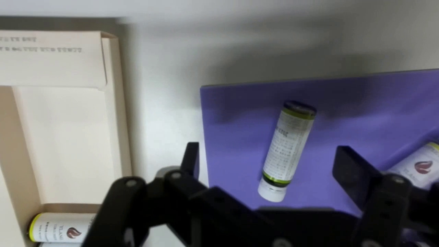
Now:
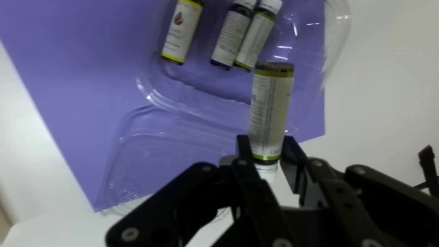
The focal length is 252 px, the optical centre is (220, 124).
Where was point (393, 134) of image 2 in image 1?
out of view
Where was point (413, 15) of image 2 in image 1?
out of view
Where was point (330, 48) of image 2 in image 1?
out of view
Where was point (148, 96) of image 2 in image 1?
hidden
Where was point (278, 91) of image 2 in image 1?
out of view
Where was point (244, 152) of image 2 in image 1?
on the gripper
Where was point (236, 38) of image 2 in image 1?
out of view
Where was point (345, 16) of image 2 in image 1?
out of view
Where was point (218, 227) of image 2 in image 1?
out of view
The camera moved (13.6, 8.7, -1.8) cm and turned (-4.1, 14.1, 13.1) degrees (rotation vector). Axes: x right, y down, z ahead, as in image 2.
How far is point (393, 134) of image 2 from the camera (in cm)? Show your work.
Match in image 1: out of view, so can't triangulate
Depth: about 42.4 cm
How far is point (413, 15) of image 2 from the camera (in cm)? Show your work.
Match in image 1: out of view, so can't triangulate
Depth: about 34.5 cm
